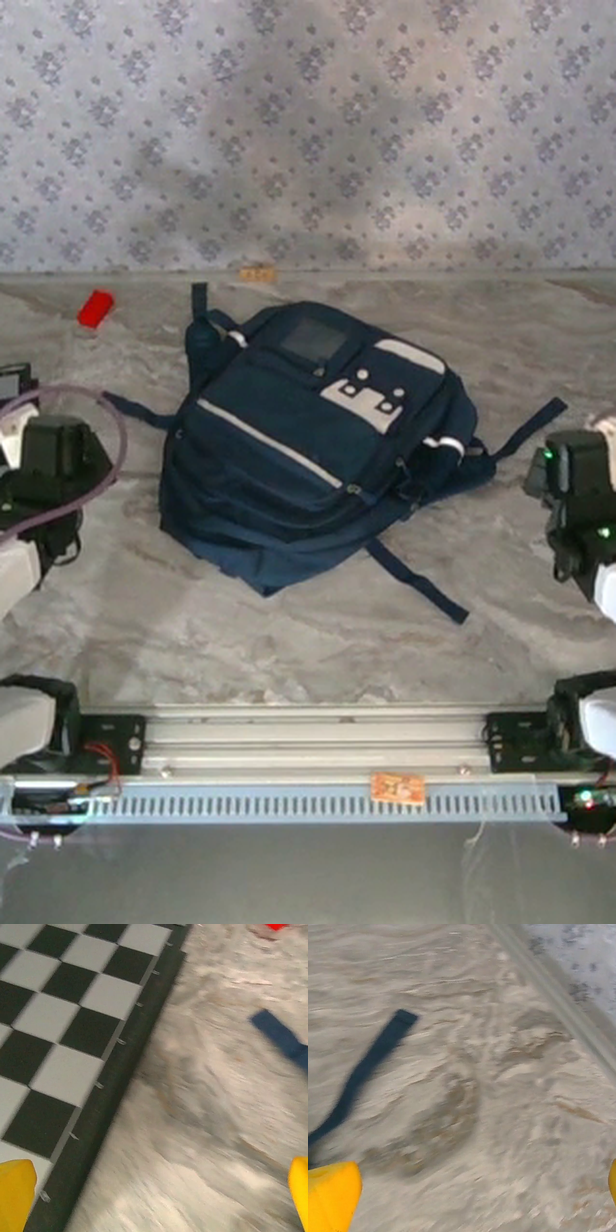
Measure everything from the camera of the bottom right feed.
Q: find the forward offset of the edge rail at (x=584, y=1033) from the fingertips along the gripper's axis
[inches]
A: 9.1 inches
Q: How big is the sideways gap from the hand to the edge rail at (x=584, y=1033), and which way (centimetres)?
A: 12.5 centimetres right
